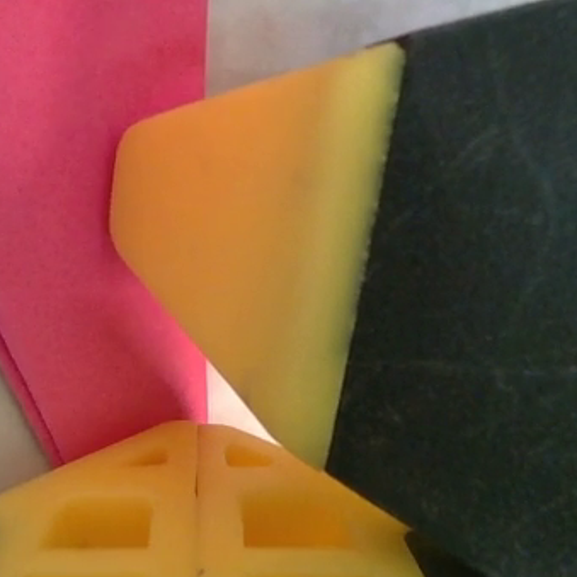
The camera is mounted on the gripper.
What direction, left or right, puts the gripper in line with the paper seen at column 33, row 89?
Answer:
left
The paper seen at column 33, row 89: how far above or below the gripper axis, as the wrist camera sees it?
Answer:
up by 5.1 centimetres
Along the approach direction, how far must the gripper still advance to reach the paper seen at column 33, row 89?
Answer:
about 0.6 centimetres
